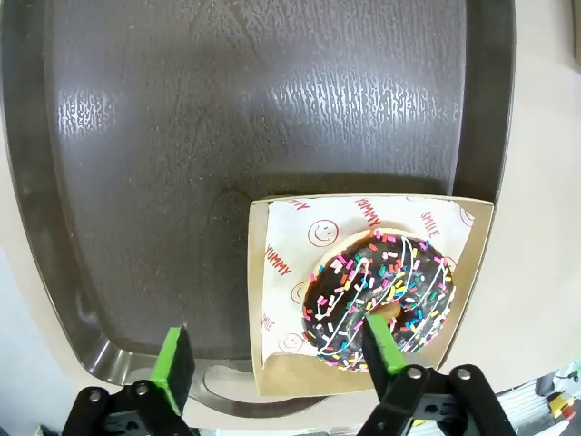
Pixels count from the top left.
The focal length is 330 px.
how much further is the spot at x=492, y=378 than the spot at x=267, y=244 from the cam
(A) 4.9 inches (B) 2.5 inches (C) 1.2 inches
Answer: (A)
Tell me how far into the scene the spot at x=249, y=132 sits, measured from the camera.
(A) 3.9 inches (B) 6.7 inches
Answer: (B)
Tell me which of the spot at x=176, y=54 and the spot at x=230, y=314 sits nearer to the lens.
(A) the spot at x=230, y=314 (B) the spot at x=176, y=54
Answer: (B)
